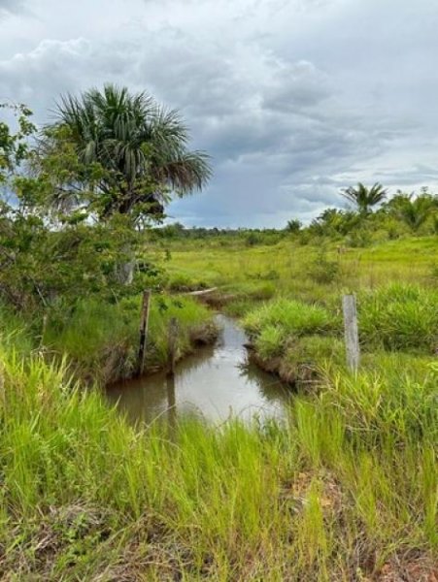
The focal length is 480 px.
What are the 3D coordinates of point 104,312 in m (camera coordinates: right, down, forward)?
(-1.98, 0.38, 8.39)

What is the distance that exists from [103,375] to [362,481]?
5159 mm

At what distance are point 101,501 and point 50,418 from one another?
2.47ft

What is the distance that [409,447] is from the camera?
2918 millimetres

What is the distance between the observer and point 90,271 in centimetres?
706

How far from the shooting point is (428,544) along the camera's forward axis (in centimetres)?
232

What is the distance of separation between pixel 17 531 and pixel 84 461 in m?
0.48

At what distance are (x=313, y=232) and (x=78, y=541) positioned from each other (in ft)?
97.0

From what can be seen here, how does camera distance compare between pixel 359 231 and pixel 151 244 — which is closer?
pixel 151 244

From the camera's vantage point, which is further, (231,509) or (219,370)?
(219,370)

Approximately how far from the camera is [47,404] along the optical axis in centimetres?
313

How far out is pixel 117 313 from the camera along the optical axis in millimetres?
8469

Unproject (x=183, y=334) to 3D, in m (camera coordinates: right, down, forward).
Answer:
(-0.69, 0.83, 9.34)

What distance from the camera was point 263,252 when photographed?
26.0 m

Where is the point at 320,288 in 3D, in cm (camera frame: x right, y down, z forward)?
(263, -6, 1264)

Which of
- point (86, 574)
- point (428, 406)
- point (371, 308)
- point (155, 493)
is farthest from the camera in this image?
point (371, 308)

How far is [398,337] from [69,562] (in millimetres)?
6070

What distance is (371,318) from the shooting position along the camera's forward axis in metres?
7.58

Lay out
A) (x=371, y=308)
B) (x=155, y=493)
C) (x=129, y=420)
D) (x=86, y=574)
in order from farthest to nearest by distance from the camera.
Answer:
(x=371, y=308), (x=129, y=420), (x=155, y=493), (x=86, y=574)

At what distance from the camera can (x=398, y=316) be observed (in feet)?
24.4

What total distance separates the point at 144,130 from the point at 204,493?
34.8ft

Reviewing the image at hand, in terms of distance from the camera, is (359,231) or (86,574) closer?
(86,574)

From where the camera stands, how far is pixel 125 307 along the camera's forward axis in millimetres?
8547
